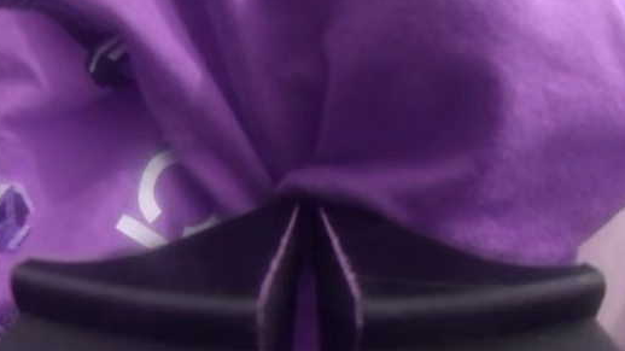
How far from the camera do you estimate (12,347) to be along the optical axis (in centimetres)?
3.4

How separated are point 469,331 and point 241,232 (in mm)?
44

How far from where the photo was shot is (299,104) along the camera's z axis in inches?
4.05

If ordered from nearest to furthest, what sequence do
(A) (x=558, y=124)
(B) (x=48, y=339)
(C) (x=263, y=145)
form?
(B) (x=48, y=339) < (A) (x=558, y=124) < (C) (x=263, y=145)

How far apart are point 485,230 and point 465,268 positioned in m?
0.040

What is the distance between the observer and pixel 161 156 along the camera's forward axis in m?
0.110

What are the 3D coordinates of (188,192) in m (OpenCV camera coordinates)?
(-0.034, 0.005, 0.111)

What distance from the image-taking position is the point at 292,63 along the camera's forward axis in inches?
3.97

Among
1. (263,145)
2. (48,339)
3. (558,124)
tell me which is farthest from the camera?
(263,145)

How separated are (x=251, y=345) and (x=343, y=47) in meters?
0.072

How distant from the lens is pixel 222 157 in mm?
106

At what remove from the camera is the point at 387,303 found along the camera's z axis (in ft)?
0.133

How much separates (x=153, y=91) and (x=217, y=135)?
2.1 cm

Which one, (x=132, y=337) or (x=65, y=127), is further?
(x=65, y=127)

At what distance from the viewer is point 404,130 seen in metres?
0.096

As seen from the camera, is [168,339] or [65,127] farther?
[65,127]

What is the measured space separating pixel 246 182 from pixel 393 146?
3.8 cm

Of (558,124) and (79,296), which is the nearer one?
(79,296)

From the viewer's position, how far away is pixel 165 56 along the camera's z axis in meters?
0.098

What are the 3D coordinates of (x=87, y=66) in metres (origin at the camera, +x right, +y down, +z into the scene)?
(-0.067, -0.030, 0.108)

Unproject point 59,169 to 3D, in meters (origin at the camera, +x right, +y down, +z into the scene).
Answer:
(-0.076, 0.001, 0.109)

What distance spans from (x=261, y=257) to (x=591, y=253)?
119mm

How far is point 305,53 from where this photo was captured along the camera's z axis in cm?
10.0
